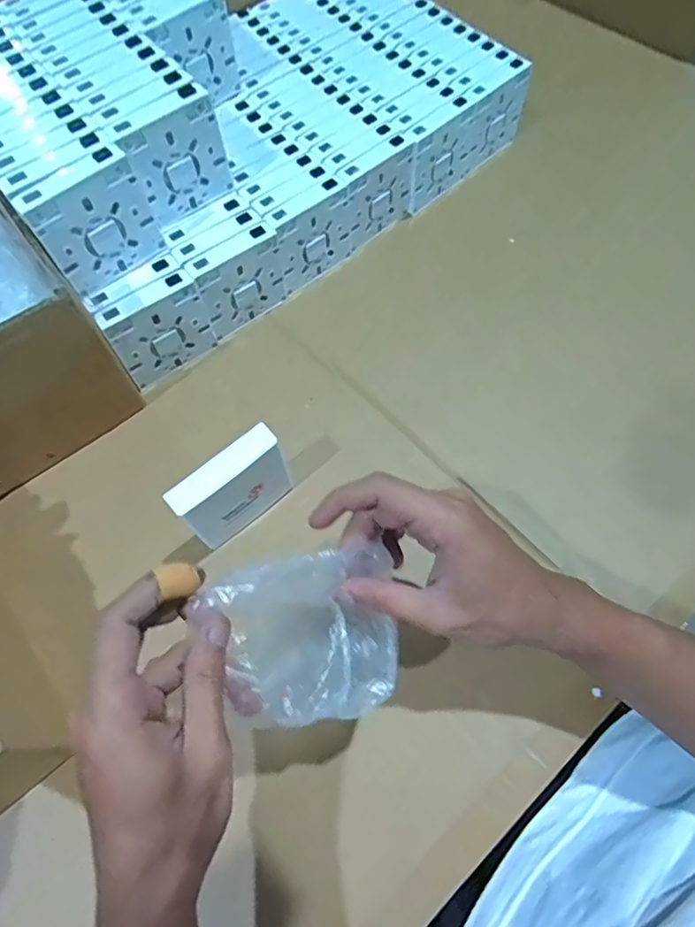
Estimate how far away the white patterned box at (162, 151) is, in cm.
45.9
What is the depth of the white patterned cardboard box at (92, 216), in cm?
42.7
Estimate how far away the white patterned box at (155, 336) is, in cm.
48.9
